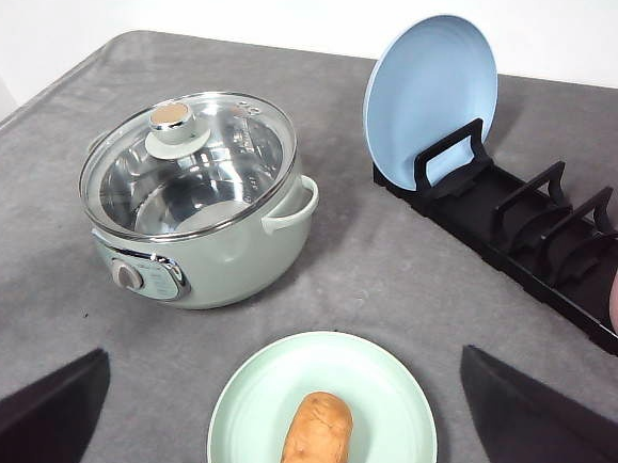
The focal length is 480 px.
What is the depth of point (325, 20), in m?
0.86
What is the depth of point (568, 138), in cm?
65.1
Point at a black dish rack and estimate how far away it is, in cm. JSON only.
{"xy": [528, 233], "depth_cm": 53.8}
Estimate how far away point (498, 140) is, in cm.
66.8
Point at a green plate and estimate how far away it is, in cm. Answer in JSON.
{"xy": [394, 443], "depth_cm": 42.9}
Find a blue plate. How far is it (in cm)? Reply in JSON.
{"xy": [433, 80], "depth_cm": 58.8}
